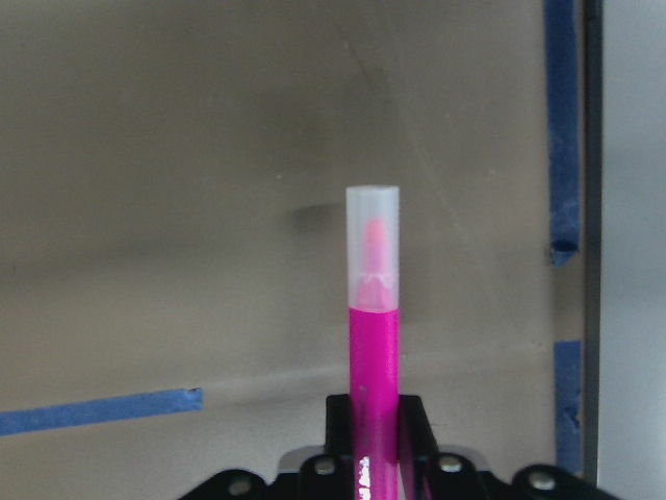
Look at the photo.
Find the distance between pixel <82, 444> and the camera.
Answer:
19.9 centimeters
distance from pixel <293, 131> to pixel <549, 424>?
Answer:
15.8 centimeters
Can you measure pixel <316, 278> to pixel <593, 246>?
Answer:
9.9 centimeters
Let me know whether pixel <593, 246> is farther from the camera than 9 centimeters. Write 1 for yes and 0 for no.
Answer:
1
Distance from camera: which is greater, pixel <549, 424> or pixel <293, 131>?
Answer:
pixel <549, 424>
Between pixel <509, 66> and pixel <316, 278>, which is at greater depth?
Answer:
pixel <316, 278>
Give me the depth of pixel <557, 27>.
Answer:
14.8 centimeters
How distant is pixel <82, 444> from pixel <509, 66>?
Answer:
21.5 centimeters
